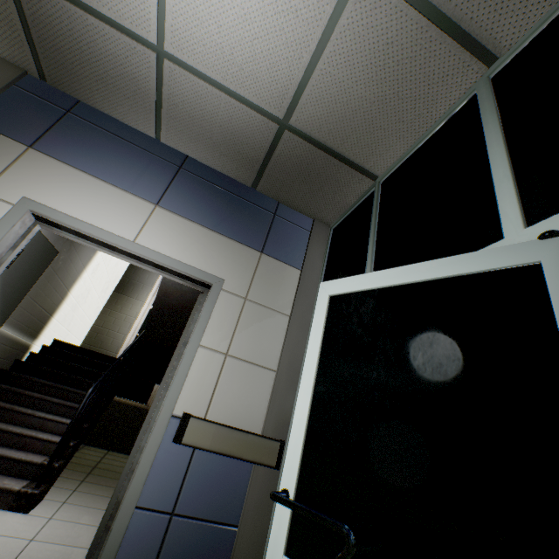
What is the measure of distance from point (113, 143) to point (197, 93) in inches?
36.2

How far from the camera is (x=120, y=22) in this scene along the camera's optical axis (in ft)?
6.26

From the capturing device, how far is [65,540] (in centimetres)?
236

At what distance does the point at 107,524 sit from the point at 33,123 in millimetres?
2950

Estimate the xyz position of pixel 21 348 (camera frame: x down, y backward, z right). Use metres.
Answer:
(1.07, -4.35, -4.01)

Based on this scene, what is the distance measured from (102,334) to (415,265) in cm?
806

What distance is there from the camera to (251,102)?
2.17m

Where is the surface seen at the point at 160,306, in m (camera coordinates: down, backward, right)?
(0.46, -4.84, -2.06)

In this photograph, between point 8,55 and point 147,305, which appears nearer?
point 8,55

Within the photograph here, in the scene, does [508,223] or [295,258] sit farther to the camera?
[295,258]

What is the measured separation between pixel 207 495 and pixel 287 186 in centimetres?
258

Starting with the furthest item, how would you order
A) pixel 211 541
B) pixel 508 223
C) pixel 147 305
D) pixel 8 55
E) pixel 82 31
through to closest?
pixel 147 305
pixel 8 55
pixel 82 31
pixel 211 541
pixel 508 223

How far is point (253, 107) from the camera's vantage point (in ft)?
7.23

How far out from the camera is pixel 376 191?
238cm

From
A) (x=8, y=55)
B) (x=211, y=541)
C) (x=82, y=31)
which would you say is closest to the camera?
(x=211, y=541)

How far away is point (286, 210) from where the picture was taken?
300 centimetres

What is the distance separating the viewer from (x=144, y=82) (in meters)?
2.23

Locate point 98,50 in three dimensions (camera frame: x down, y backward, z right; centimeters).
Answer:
(-172, -210, -136)

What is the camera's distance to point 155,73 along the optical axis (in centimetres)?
215

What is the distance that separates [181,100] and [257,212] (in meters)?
1.12

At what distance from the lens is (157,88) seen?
2260 millimetres

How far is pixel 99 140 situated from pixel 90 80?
452mm

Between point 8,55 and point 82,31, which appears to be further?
point 8,55
